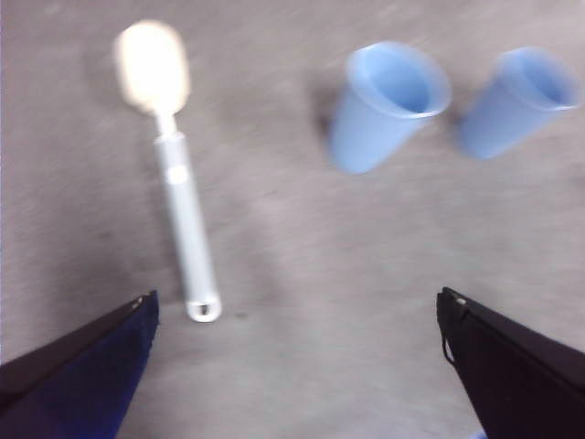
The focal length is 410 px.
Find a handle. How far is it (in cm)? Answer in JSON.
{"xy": [202, 297], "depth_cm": 32.4}
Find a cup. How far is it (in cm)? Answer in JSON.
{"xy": [506, 112], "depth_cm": 42.4}
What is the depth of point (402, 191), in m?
0.440
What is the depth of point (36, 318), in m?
0.286
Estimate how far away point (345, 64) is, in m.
0.508
